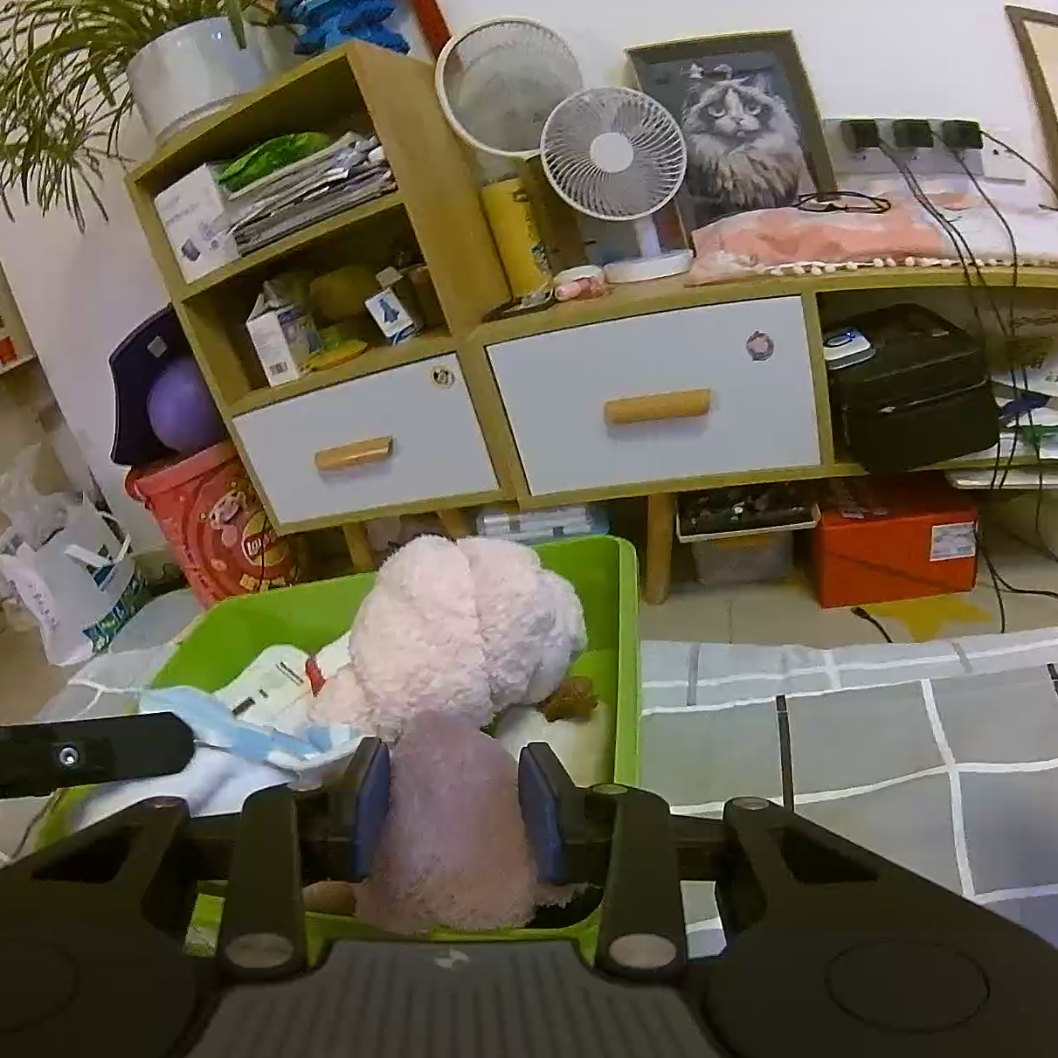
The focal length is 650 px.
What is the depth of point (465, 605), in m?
0.213
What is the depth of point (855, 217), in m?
0.549
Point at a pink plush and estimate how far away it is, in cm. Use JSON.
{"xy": [466, 628], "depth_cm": 21.1}
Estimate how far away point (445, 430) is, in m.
0.800
